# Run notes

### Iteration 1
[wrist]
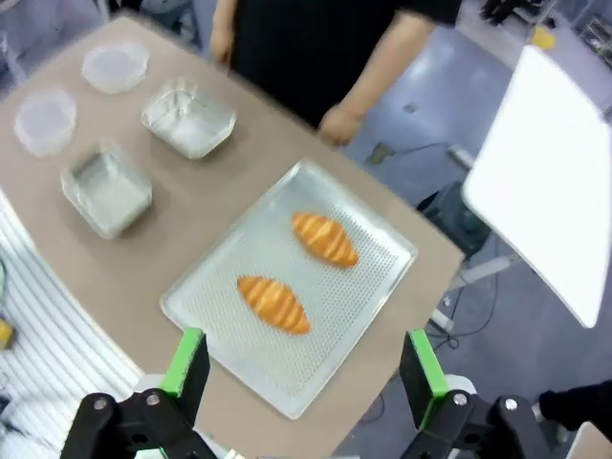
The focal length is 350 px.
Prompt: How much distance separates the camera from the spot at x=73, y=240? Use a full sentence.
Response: In camera coordinates, the spot at x=73, y=240 has a depth of 0.566 m.

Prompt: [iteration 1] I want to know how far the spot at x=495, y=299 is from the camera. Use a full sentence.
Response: The estimated depth of the spot at x=495, y=299 from the camera is 1.696 m.

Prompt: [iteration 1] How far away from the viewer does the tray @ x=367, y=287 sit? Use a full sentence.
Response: The tray @ x=367, y=287 sits 0.647 m from the camera.


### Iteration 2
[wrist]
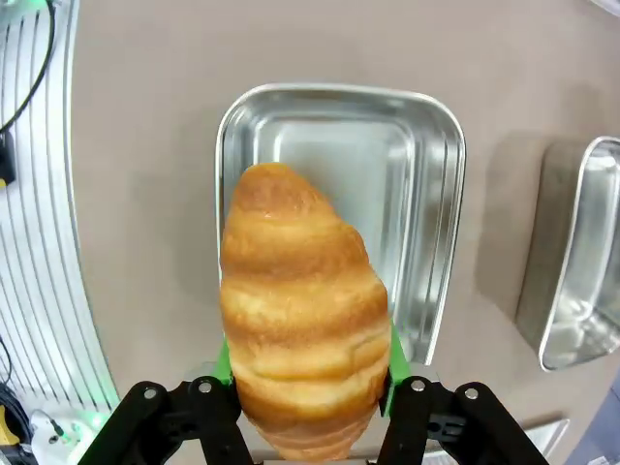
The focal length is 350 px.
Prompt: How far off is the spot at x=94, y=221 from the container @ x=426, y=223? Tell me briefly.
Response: Straight-line distance, the container @ x=426, y=223 to the spot at x=94, y=221: 0.233 m.

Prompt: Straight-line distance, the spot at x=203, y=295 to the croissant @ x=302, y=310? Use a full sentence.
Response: Measured in 3D, the distance from the spot at x=203, y=295 to the croissant @ x=302, y=310 is 0.174 m.

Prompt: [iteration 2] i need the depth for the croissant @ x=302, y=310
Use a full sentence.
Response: The croissant @ x=302, y=310 has a depth from the camera of 0.092 m.

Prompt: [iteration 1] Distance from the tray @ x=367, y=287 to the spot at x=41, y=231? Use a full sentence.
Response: Between the spot at x=41, y=231 and the tray @ x=367, y=287, the distance is 0.669 m.


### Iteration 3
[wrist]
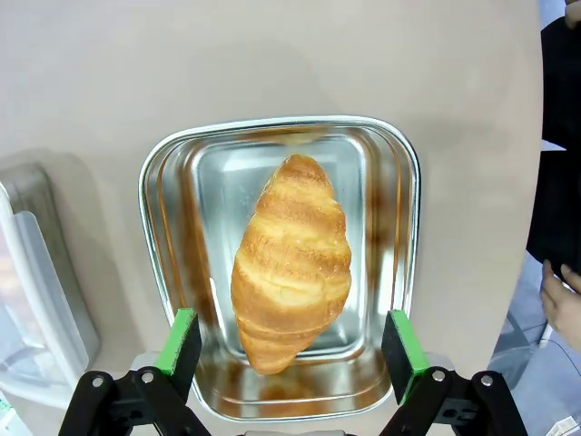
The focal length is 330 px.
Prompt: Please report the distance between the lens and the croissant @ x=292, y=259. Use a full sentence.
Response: Seen from the camera, the croissant @ x=292, y=259 lies at a depth of 0.158 m.

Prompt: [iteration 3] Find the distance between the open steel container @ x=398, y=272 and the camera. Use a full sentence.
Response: In camera coordinates, the open steel container @ x=398, y=272 has a depth of 0.166 m.

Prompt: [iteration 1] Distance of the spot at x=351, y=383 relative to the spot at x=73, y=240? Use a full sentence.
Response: The real-world distance between the spot at x=73, y=240 and the spot at x=351, y=383 is approximately 0.594 m.

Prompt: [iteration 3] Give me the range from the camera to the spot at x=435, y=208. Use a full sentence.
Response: Seen from the camera, the spot at x=435, y=208 lies at a depth of 0.200 m.

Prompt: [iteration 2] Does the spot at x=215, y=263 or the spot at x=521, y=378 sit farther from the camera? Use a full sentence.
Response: Looking at the spot at x=215, y=263 and the spot at x=521, y=378, the one further back is the spot at x=521, y=378.

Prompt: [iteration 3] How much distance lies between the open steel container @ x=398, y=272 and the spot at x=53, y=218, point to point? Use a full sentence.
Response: The estimated distance from the spot at x=53, y=218 to the open steel container @ x=398, y=272 is 0.226 m.

